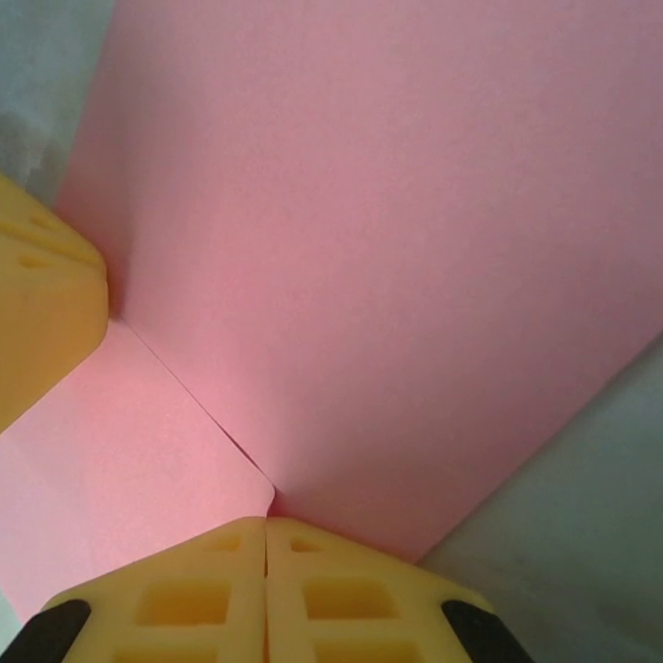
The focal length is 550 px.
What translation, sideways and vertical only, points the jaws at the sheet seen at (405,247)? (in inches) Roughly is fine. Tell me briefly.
Shift it 1 in to the right and 2 in up.
